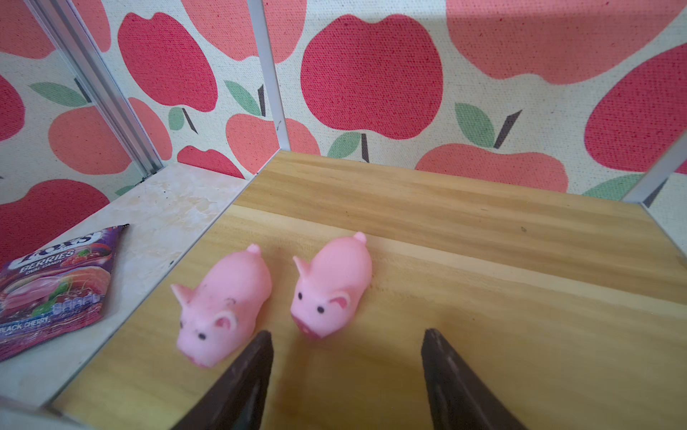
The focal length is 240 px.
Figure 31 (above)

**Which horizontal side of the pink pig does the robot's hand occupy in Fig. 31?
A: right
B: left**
A: right

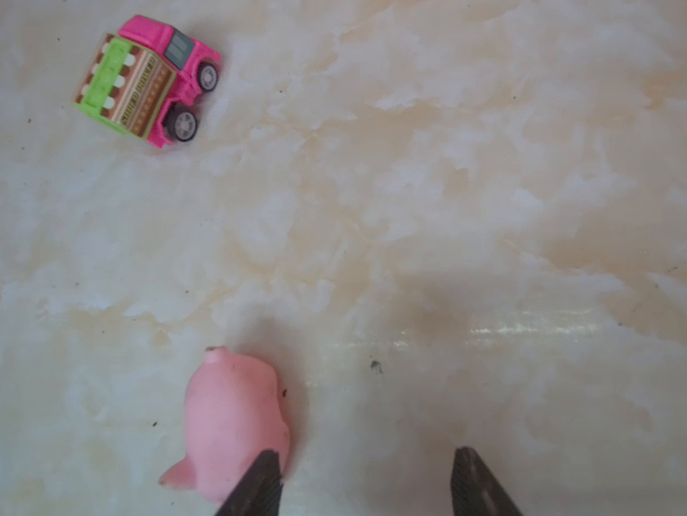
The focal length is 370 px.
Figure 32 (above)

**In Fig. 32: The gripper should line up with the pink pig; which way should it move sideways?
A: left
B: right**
A: left

